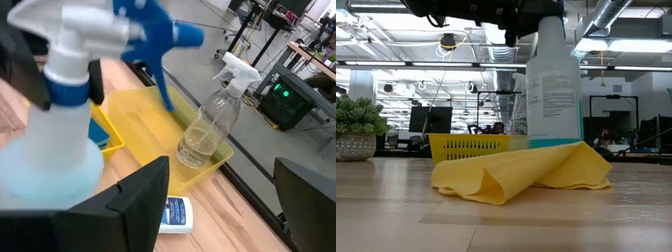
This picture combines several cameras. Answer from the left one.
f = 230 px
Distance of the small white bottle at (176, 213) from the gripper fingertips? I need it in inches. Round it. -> 12 inches
